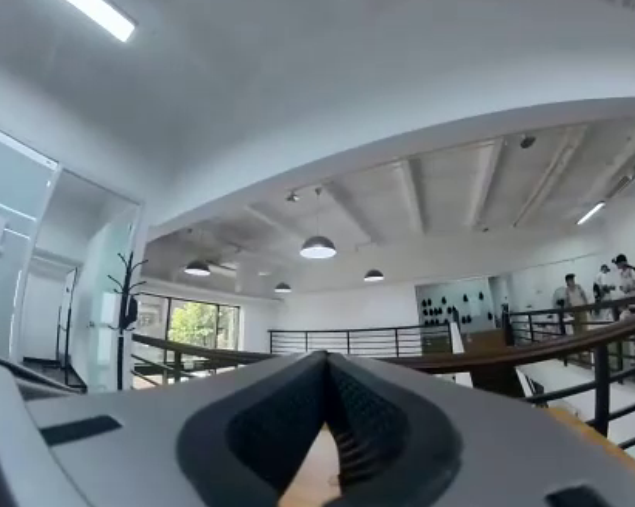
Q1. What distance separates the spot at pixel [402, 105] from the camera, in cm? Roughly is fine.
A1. approx. 129 cm

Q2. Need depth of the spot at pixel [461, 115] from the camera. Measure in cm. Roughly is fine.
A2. approx. 109 cm

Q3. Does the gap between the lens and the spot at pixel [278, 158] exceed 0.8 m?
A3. yes

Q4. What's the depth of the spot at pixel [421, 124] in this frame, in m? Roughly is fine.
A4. approx. 1.20 m

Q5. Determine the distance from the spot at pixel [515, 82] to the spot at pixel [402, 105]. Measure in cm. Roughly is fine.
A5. approx. 76 cm

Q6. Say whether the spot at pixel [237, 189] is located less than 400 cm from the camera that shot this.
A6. yes

